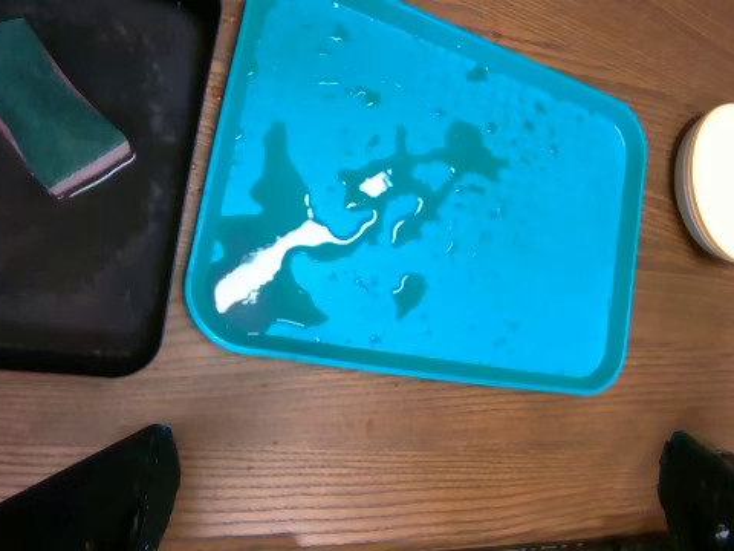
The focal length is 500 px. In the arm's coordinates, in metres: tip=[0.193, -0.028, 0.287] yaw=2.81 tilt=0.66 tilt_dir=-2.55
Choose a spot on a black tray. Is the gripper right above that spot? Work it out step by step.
Black tray: pixel (52, 268)
Where the gripper would land: (245, 341)
Gap right in the image ≈ -0.119 m
Gap up in the image ≈ 0.048 m
Image right, in the arm's axes = (cos(yaw), sin(yaw)) = (cos(2.81), sin(2.81)) = (-0.946, 0.326)
Image up, in the arm's axes = (-sin(yaw), cos(yaw)) = (-0.326, -0.946)
Move = gap right × image right + gap up × image up = -0.119 × (-0.946, 0.326) + 0.048 × (-0.326, -0.946) = (0.097, -0.084) m
New position = tip + move = (0.193, -0.028) + (0.097, -0.084) = (0.290, -0.112) m
Length of the move = √(0.097² + (-0.084)²) = 0.128 m
Lined up (within 0.02 m)? 0.128 ≥ 0.02, so no
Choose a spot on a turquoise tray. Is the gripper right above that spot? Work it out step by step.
Turquoise tray: pixel (415, 244)
Where the gripper would land: (245, 341)
Gap right in the image ≈ 0.136 m
Gap up in the image ≈ 0.079 m
Image right, in the arm's axes = (cos(yaw), sin(yaw)) = (cos(2.81), sin(2.81)) = (-0.946, 0.326)
Image up, in the arm's axes = (-sin(yaw), cos(yaw)) = (-0.326, -0.946)
Move = gap right × image right + gap up × image up = 0.136 × (-0.946, 0.326) + 0.079 × (-0.326, -0.946) = (-0.154, -0.030) m
New position = tip + move = (0.193, -0.028) + (-0.154, -0.030) = (0.039, -0.058) m
Length of the move = √((-0.154)² + (-0.030)²) = 0.157 m
Lined up (within 0.02 m)? 0.157 ≥ 0.02, so no
